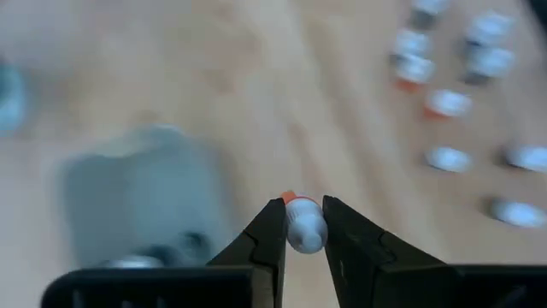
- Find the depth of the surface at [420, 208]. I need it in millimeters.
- Around 251 millimeters.
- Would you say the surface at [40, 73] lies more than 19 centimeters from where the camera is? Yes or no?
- Yes.
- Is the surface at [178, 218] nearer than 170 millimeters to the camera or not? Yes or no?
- No.
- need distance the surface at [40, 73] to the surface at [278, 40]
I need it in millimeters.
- Around 329 millimeters.
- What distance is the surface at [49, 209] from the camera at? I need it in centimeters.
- Around 35 centimeters.
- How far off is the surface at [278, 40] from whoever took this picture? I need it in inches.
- Around 12 inches.
